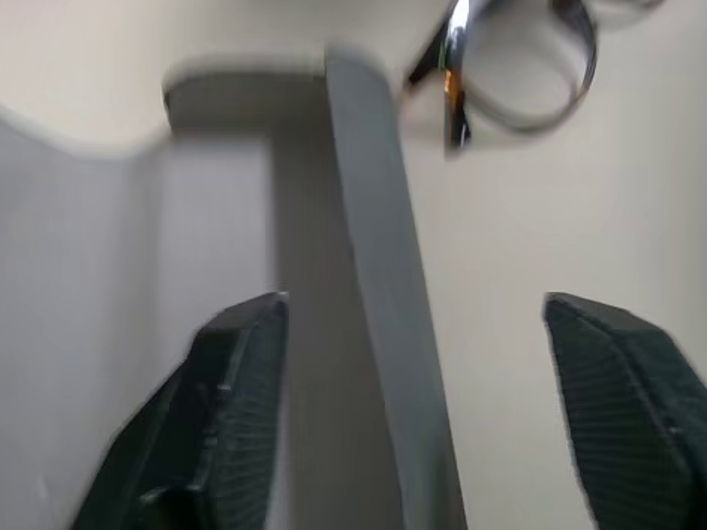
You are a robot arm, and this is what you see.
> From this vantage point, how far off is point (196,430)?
Close to 65 mm.
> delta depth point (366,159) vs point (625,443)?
Looks like 58 mm.
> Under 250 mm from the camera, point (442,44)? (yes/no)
yes
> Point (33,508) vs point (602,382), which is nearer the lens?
Pretty sure it's point (602,382).
